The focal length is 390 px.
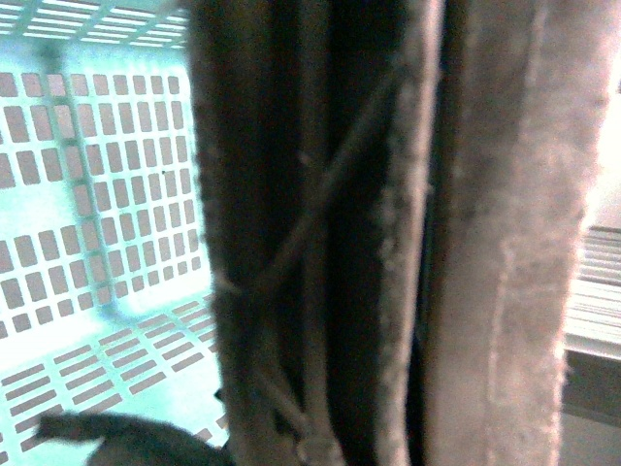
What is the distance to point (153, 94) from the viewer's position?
0.922ft

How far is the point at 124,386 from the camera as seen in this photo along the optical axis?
261 mm

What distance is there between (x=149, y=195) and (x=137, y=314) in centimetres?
9.6

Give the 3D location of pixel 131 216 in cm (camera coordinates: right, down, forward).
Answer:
(-13.5, -1.6, 29.2)

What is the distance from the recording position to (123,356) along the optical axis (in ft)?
0.926

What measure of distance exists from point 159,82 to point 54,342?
0.202 meters

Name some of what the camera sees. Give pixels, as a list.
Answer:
- brown handle (320,244)

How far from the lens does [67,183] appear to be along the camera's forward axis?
0.845ft

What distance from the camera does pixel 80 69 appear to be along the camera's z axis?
244mm

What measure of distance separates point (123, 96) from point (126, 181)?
0.059m

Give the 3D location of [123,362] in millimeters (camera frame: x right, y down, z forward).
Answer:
(-135, 90, 278)

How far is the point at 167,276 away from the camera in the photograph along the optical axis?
32.2cm

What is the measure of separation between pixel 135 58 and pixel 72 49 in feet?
0.127

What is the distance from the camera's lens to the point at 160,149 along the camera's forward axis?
29.4cm

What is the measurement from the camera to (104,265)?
0.940ft
